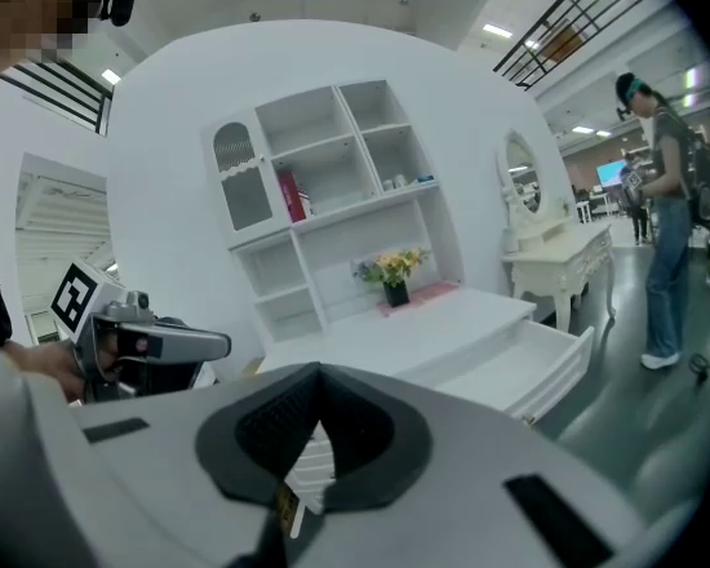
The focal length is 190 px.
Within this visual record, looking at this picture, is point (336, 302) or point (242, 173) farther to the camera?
point (336, 302)

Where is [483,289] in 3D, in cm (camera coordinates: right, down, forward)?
(86.6, 4.7, 122.8)

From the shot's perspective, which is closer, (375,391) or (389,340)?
(375,391)

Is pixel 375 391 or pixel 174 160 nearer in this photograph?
pixel 375 391

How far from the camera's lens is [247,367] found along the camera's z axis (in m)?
0.910

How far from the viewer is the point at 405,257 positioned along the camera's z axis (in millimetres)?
790

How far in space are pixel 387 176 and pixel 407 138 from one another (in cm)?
22.7

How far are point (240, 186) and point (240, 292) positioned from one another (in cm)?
58.9

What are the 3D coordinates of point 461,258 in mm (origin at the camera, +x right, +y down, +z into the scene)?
(514, -115, 895)

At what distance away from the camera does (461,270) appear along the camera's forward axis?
924mm

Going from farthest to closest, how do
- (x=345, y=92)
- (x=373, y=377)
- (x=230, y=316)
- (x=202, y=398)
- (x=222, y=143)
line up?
1. (x=230, y=316)
2. (x=345, y=92)
3. (x=222, y=143)
4. (x=373, y=377)
5. (x=202, y=398)

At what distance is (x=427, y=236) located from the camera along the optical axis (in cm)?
110.7

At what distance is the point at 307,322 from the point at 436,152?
1.292 meters

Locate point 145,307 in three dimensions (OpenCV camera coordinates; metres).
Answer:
(-0.226, 0.031, 0.142)

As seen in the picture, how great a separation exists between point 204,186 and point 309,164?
26.30 inches

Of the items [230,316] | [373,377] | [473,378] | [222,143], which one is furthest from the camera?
[230,316]

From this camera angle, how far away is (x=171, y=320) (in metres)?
0.674

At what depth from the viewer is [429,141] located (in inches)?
40.81

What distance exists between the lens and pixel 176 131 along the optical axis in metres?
0.769

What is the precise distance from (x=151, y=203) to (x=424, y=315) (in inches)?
69.01

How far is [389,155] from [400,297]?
0.795m

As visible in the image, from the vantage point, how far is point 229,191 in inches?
26.85

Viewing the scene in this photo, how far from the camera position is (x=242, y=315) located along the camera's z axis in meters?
1.013
